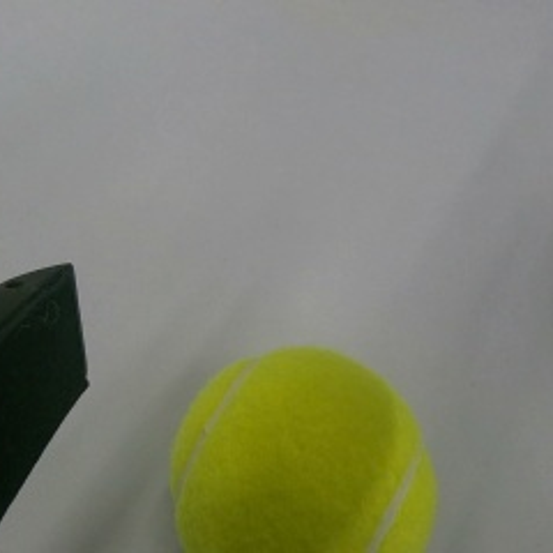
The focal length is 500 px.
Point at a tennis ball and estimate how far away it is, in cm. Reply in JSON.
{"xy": [305, 455], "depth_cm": 10.2}
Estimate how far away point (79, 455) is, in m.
0.153
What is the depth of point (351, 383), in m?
0.116
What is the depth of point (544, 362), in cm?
19.9
